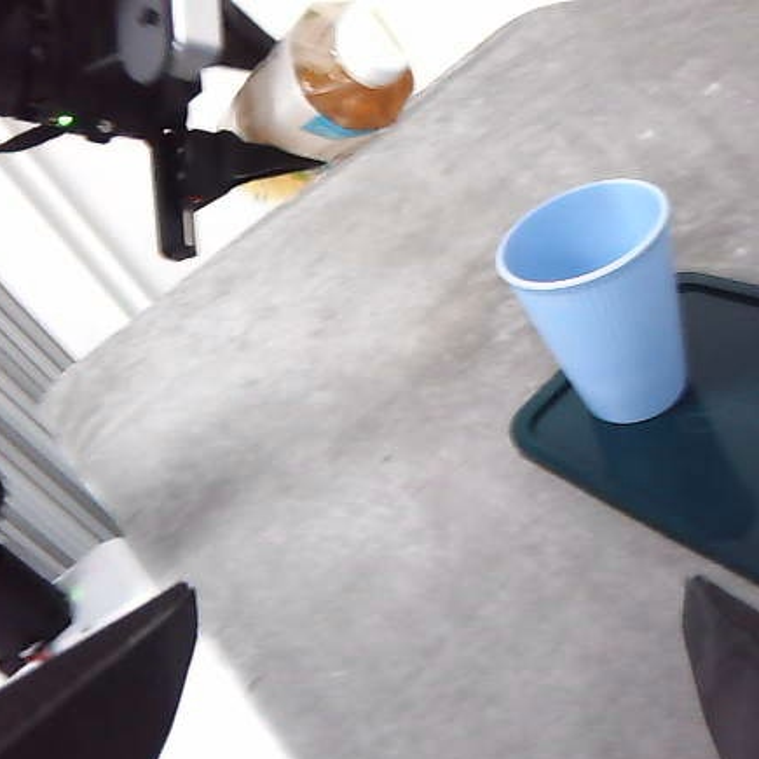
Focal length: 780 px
Q: What would it take, sideways and vertically, for the arm to point at the bottle? Report lengths in metres. A rough figure will do.
A: 0.05m left, 0.08m up
Q: Is the bottle beyond where the jaws end up after a 0.2m advance along their pointing direction? Write 1 for yes and 0 for no.
A: 1
